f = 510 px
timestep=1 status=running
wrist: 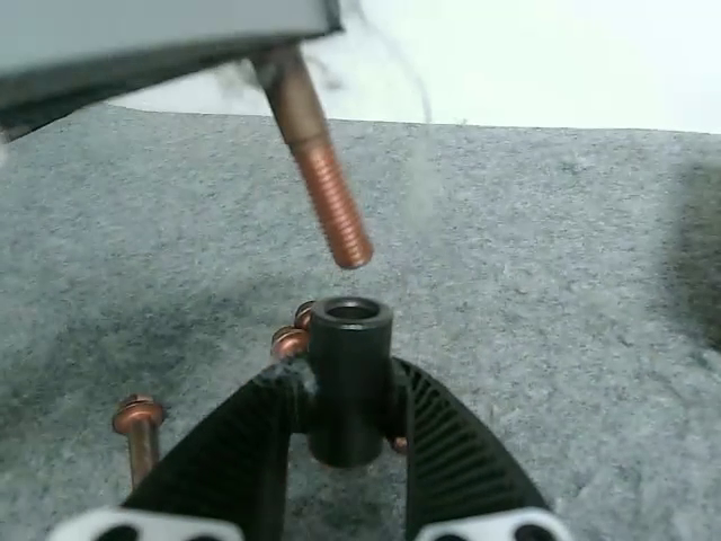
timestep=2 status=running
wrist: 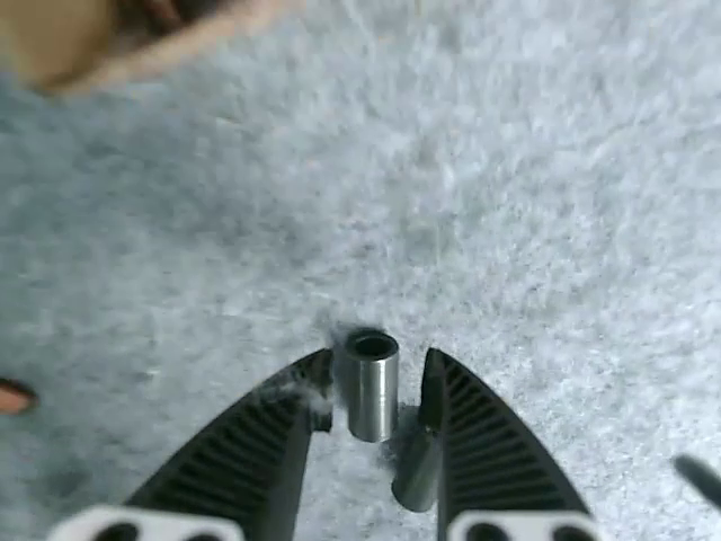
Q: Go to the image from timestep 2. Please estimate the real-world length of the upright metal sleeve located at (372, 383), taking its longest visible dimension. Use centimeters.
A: 3.9
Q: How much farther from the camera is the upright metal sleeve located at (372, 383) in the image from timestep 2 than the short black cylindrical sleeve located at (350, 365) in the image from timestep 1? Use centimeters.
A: 6.4
